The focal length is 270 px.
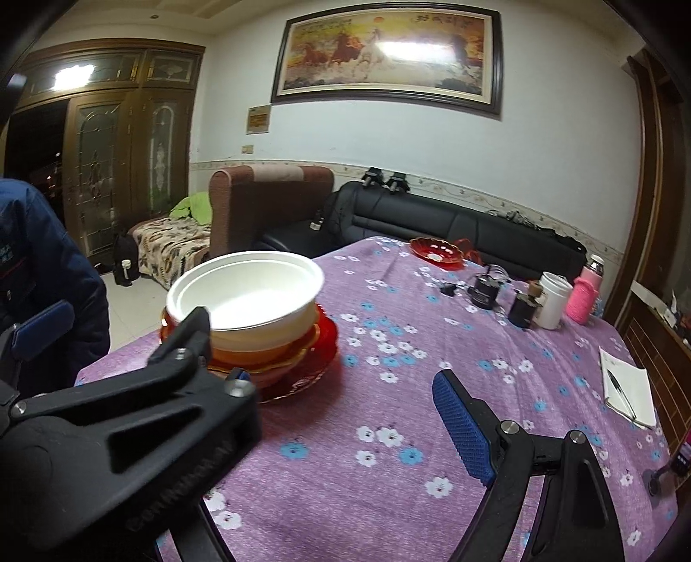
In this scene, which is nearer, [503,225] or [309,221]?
[503,225]

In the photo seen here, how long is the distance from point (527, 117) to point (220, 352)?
81.31 inches

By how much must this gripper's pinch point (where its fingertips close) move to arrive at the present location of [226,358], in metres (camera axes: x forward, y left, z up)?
(0.066, 0.093, -0.012)

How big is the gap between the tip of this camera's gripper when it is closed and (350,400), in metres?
0.159

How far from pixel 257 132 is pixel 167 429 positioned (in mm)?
2758

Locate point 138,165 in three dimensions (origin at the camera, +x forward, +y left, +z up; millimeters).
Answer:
(2018, 2251, 1472)

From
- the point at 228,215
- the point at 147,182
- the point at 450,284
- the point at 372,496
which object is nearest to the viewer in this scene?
the point at 372,496

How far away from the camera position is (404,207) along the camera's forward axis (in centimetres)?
157.1

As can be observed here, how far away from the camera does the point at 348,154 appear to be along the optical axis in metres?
1.845

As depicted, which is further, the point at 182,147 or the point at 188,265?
the point at 182,147

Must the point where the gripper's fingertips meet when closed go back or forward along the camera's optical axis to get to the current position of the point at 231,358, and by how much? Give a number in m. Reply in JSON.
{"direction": "forward", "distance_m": 0.066}

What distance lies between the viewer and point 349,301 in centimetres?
45.5

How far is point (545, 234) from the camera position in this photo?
4.217 ft

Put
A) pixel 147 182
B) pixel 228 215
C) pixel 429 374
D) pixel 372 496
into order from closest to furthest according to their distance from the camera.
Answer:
1. pixel 372 496
2. pixel 429 374
3. pixel 228 215
4. pixel 147 182

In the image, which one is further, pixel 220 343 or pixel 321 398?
pixel 321 398

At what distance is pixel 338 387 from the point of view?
285mm

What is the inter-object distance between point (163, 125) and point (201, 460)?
3502 millimetres

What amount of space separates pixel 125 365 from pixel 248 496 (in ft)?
0.698

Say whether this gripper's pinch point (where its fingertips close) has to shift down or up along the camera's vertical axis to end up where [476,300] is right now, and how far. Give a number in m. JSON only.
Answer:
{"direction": "up", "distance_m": 0.031}

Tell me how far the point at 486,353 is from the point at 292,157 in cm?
225.7

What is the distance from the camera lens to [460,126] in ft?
4.576

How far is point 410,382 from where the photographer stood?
30.4cm

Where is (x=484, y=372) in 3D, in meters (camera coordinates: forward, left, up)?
(0.329, -0.204, -0.107)

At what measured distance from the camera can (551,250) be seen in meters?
1.224

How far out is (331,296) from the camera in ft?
1.512

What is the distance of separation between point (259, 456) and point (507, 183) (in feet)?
6.290

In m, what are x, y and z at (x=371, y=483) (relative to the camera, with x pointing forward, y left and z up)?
(0.184, -0.025, -0.158)
